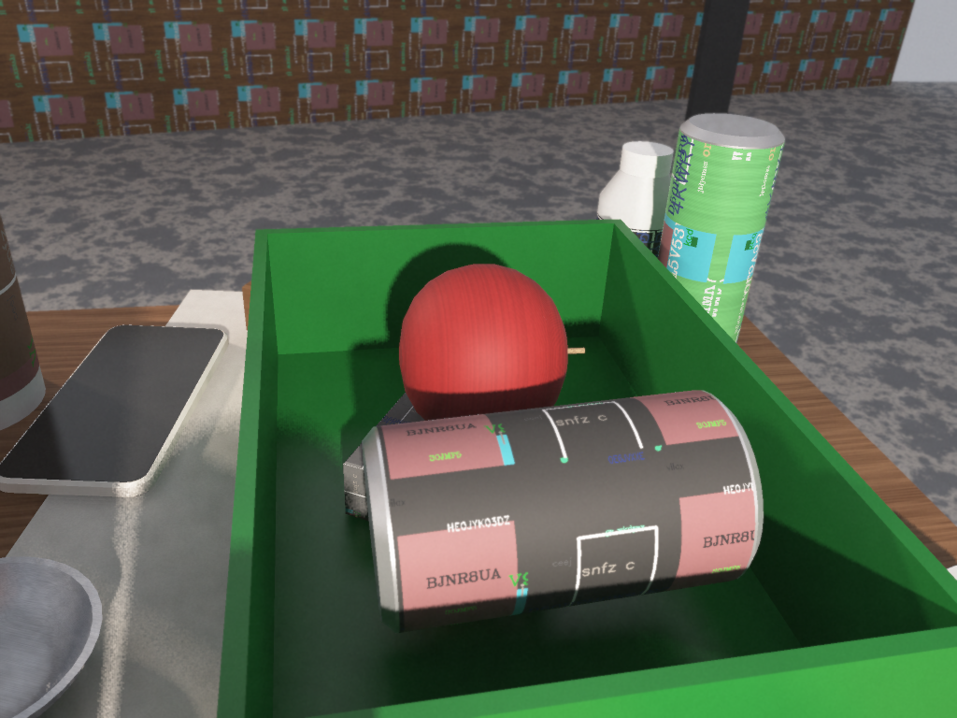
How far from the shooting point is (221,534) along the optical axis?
0.342 meters

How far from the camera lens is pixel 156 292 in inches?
89.20

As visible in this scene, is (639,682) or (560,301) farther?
(560,301)

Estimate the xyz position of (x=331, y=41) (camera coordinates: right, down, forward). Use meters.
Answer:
(-0.650, -1.402, 3.659)

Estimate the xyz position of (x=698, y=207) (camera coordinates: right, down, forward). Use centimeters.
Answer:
(11.4, -7.8, 42.8)

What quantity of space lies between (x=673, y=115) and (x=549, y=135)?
0.827 m

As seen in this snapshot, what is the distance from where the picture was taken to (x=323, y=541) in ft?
1.105

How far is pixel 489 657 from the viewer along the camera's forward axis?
0.955 ft

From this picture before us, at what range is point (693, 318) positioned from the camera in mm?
372

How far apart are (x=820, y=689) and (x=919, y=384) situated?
2076 millimetres

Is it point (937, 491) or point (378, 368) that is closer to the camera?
point (378, 368)

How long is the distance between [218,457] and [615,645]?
0.200 meters

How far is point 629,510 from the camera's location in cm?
25.0

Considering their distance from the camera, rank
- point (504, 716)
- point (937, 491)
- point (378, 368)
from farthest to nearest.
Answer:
1. point (937, 491)
2. point (378, 368)
3. point (504, 716)

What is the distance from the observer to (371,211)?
2866 mm

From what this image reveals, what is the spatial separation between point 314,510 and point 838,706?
215mm

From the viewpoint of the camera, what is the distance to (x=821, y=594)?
0.288 meters
